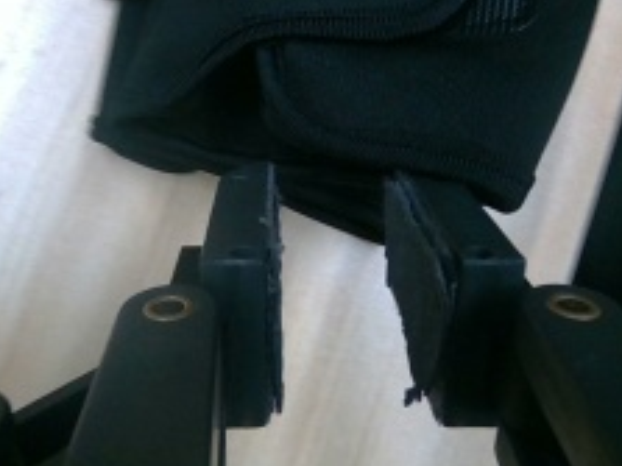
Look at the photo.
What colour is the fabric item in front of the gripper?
Black
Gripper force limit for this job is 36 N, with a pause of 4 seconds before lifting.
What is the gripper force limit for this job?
36 N
In terms of distance from the camera, does the point at (x=165, y=258) exceed the spot at (x=330, y=18)?
Yep.
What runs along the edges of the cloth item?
Lines of stitching
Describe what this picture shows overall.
Two dark gripper jaws reach up from the bottom of the view with a gap between them. Just beyond their tips, a dark, folded fabric item lies on a pale surface, and part of another dark shape shows at the right edge.
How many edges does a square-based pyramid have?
Eight
